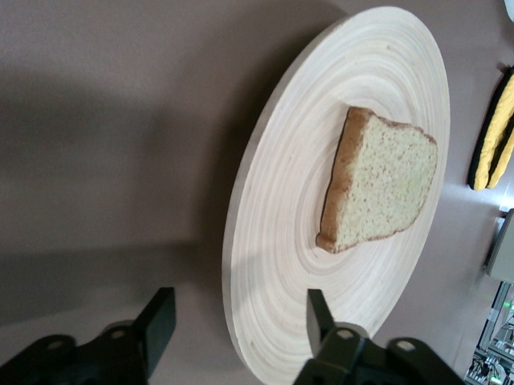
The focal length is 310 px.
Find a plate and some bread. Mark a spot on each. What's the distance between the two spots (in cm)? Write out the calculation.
Plate: at (377, 60), depth ≈ 23.0 cm
Bread: at (386, 160), depth ≈ 26.9 cm
Gap across the image ≈ 7.3 cm
Depth gap = 26.9 − 23.0 = 3.9 cm
Total distance = √(gap across the image² + depth gap²) = √(7.3² + 3.9²) = 8.3 cm
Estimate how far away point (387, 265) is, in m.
0.352
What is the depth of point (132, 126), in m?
0.153
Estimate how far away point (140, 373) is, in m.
0.085
